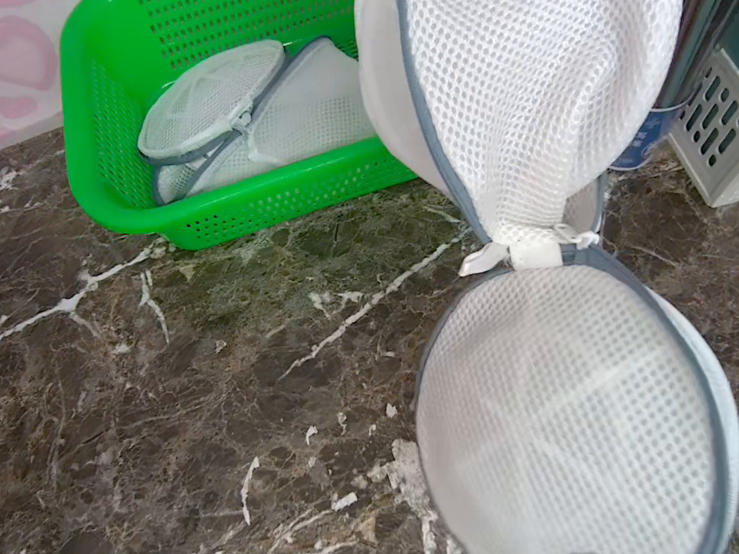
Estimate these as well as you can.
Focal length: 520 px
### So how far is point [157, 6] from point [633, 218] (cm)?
44.8

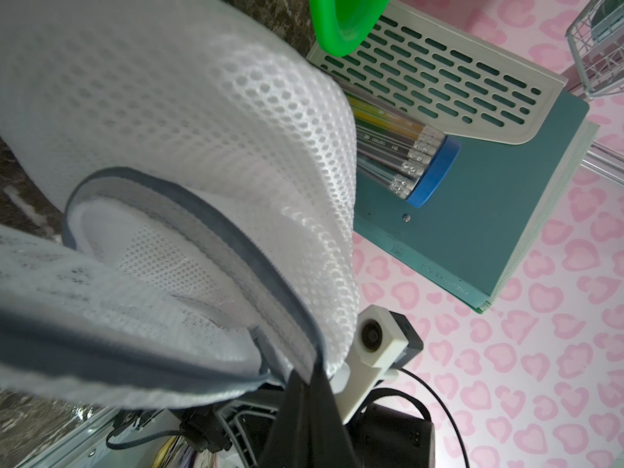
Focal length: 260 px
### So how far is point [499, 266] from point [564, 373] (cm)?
59.9

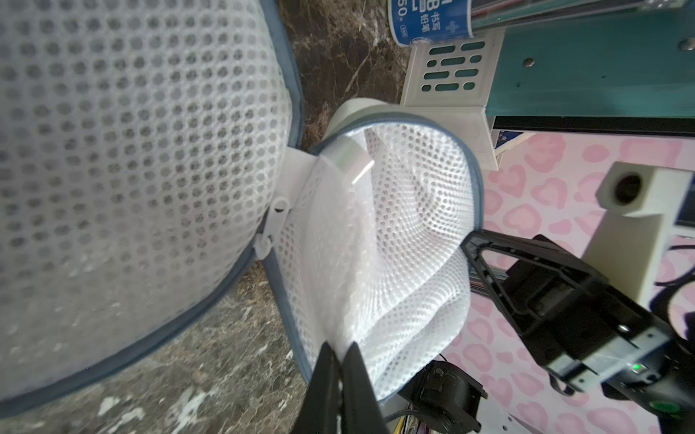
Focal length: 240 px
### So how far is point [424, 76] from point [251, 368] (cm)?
31.5

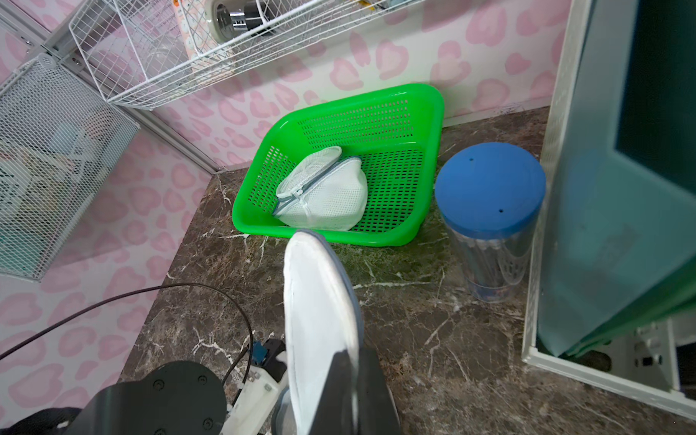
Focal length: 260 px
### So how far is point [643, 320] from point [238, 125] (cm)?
72.4

